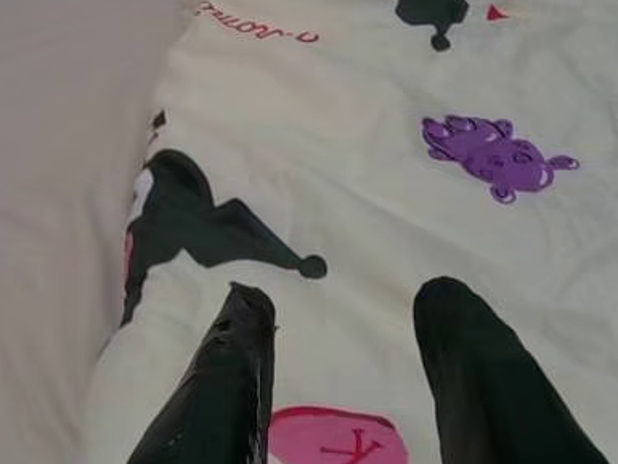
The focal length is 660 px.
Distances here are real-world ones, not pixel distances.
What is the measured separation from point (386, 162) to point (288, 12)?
20.1cm

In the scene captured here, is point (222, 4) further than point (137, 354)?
Yes

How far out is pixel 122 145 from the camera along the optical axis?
1.690 feet

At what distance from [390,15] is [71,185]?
0.293 meters

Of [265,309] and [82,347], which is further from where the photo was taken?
[82,347]

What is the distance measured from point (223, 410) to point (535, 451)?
3.3cm

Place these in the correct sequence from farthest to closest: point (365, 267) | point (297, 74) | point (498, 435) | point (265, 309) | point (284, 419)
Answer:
point (297, 74), point (365, 267), point (284, 419), point (265, 309), point (498, 435)

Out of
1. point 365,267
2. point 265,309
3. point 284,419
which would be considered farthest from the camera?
point 365,267

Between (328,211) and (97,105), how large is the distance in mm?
269

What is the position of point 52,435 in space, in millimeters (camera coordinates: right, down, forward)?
(-147, 116, 360)

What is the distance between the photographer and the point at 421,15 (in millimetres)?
540

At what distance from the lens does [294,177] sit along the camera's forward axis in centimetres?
41.7

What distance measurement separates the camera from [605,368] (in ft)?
1.073

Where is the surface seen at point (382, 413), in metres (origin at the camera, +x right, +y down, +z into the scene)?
(0.034, 0.084, 0.300)

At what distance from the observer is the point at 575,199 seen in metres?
0.405

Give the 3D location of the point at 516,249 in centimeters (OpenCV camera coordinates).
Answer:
(11.9, 1.0, 37.7)

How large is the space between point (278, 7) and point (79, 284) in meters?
0.290

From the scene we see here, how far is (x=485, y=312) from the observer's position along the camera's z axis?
0.091 metres

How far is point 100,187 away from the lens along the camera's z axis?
48.7 cm

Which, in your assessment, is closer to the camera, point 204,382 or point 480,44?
point 204,382

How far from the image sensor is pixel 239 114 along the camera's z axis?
1.529ft

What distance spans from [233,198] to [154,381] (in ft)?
0.465

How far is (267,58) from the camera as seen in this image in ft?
1.663
